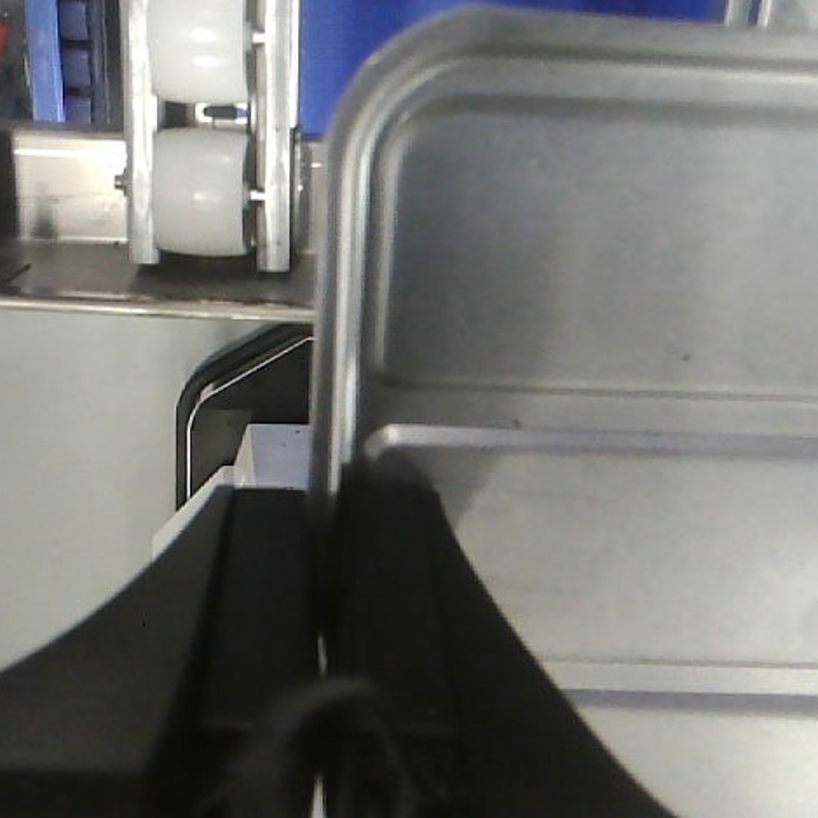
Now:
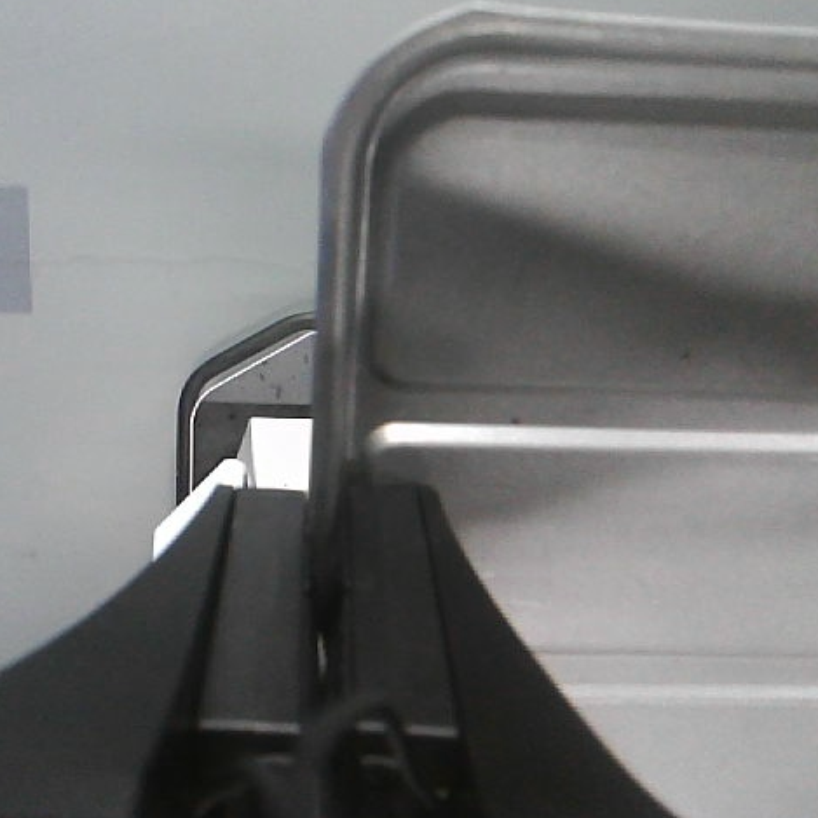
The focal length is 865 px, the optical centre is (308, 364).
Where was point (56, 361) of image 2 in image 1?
[49, 366]
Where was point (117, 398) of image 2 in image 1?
[110, 403]
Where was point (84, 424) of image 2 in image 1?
[77, 429]
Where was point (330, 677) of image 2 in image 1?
on the gripper
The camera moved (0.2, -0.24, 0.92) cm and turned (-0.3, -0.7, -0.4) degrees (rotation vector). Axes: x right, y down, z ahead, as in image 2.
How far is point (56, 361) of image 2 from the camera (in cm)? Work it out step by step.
Same point in image 1: (49, 366)
Lens distortion: small
Without the rotation = (49, 366) rotated by (0.3, 0.7, 0.4) degrees = (60, 360)
Shift in x = 60 − 56 = 4 px, too small to triangulate
Depth by eye ≈ 96.3 cm
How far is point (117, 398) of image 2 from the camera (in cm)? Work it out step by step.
Same point in image 1: (110, 403)
Lens distortion: small
Without the rotation = (110, 403) rotated by (0.3, 0.7, 0.4) degrees = (121, 397)
Shift in x = 121 − 117 = 4 px, too small to triangulate
Depth by eye ≈ 100.9 cm
